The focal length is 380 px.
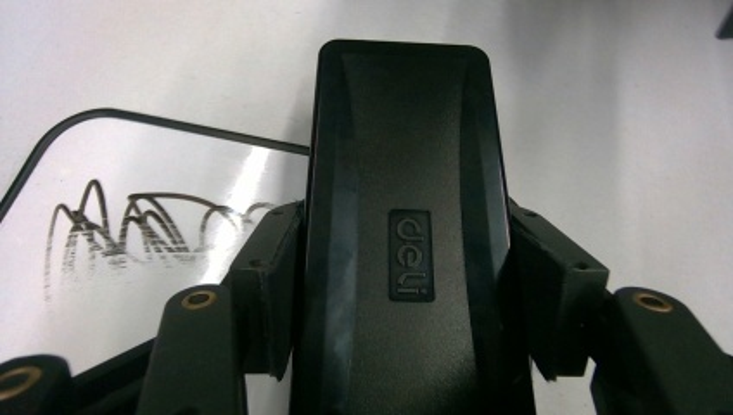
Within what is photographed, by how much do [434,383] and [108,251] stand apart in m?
0.10

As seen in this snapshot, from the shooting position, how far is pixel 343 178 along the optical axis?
0.08 metres

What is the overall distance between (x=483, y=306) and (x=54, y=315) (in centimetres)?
11.6

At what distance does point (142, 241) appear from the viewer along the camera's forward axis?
0.372ft

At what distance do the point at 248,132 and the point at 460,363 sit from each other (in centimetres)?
10.4

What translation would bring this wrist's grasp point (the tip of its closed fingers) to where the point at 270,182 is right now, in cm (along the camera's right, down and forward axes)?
(-4.1, -1.6, 0.9)

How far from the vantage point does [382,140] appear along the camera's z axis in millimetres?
86

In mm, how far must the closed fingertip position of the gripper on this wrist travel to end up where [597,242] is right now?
67

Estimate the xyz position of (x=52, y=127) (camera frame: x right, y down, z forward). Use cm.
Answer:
(-10.8, -2.8, 12.8)

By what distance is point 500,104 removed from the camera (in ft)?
0.47

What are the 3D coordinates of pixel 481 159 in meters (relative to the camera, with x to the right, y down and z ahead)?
(0.026, -0.011, 0.086)

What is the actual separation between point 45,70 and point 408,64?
0.461 feet

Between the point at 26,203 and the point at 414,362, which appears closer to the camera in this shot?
the point at 414,362

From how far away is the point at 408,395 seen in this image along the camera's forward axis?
6.7 cm

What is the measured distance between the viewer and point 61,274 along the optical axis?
0.358 feet

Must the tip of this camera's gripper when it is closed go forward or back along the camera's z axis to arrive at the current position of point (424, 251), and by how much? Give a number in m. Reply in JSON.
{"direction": "back", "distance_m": 0.037}

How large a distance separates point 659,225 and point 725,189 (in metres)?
0.03

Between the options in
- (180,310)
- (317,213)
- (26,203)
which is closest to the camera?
(180,310)

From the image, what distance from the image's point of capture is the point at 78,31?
148 millimetres

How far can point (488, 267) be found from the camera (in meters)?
0.08

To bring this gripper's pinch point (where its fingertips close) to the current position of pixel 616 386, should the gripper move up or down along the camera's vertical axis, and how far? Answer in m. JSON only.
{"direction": "down", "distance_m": 0.020}

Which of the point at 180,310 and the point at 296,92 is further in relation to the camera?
the point at 296,92

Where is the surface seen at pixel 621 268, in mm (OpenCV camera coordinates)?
(81, 20, 119)

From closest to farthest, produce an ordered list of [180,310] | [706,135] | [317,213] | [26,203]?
[180,310]
[317,213]
[26,203]
[706,135]

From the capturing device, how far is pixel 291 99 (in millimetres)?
139

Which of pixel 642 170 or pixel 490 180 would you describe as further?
pixel 642 170

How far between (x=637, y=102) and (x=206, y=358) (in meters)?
0.17
